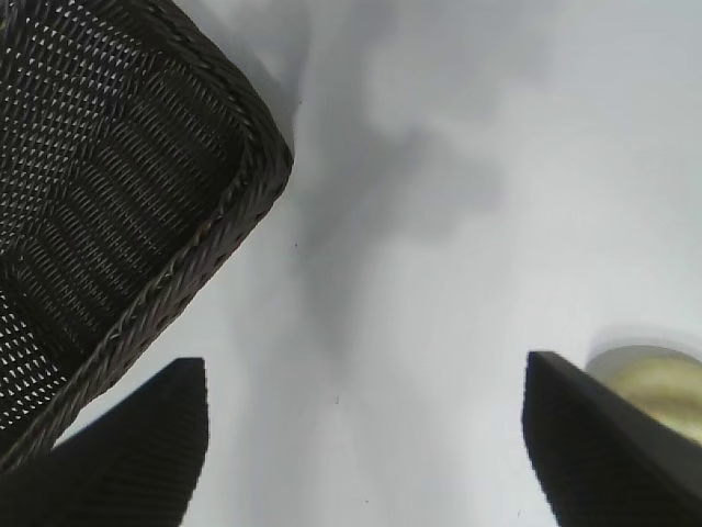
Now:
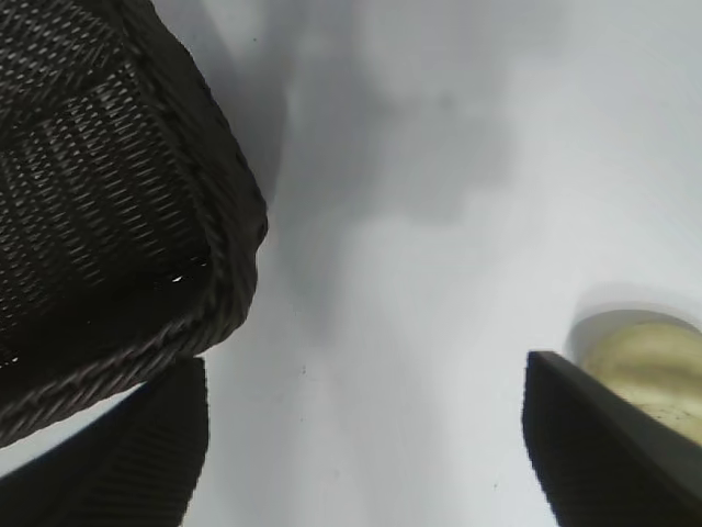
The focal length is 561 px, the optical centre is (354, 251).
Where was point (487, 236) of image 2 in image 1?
[508, 277]
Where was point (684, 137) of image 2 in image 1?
[685, 191]
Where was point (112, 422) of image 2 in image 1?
on the gripper
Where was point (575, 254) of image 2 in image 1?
[589, 294]
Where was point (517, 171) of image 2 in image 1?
[535, 219]
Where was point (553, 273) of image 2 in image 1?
[569, 311]
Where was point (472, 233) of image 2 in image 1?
[494, 274]
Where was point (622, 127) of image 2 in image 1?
[629, 181]
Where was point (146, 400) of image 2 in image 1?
on the gripper
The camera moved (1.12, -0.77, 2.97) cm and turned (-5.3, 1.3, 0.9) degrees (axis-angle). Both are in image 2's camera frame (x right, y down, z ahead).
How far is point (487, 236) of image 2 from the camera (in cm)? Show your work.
In image 1: (508, 277)
Lens distortion: small
Without the rotation = (508, 277) rotated by (5.3, -1.3, -0.9) degrees = (494, 223)
Parallax in y = 223 - 236 = -13 px
Pixels from centre = 223 - 251 = -28 px
Depth = (focal length * move down - pixels from centre * move ahead) / parallax = (561 * (-0.77) - (-28) * 2.97) / (-13) = (-431.97 - (-83.16)) / (-13) = -348.81 / (-13) = 26.8 cm
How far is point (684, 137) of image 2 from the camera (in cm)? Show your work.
In image 1: (685, 191)
Lens distortion: small
Without the rotation = (685, 191) rotated by (5.3, -1.3, -0.9) degrees = (671, 134)
Parallax in x = 671 - 684 = -13 px
Pixels from centre = 671 - 354 = 317 px
Depth = (focal length * move right - pixels from centre * move ahead) / parallax = (561 * 1.12 - 317 * 2.97) / (-13) = (628.32 - 941.49) / (-13) = -313.17 / (-13) = 24.1 cm
